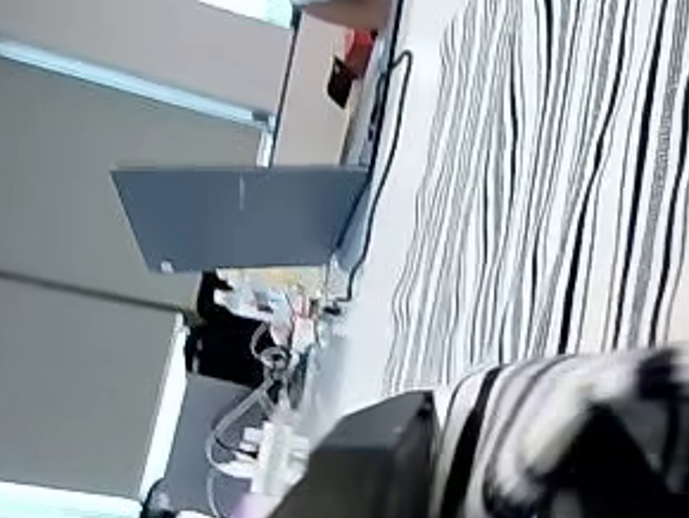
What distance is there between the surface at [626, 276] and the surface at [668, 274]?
about 1.8 cm
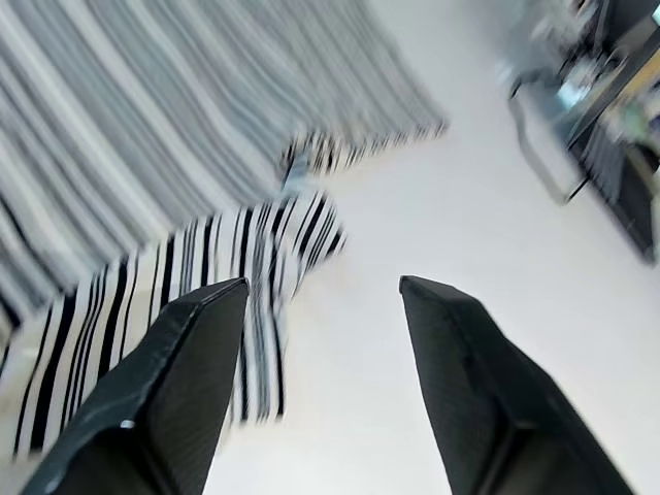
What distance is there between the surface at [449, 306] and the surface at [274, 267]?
about 13.4 cm
